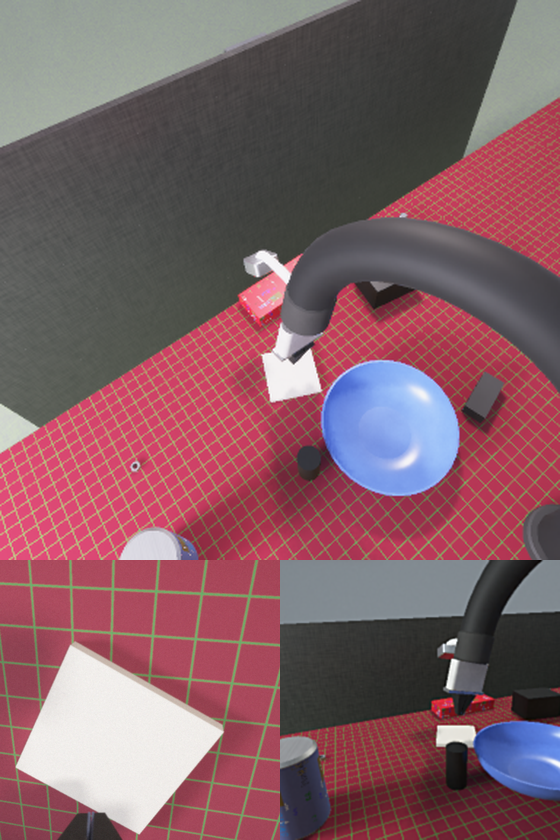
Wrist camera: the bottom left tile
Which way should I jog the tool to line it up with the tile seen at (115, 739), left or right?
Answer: right
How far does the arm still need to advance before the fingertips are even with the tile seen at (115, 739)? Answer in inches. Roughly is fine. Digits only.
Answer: 2
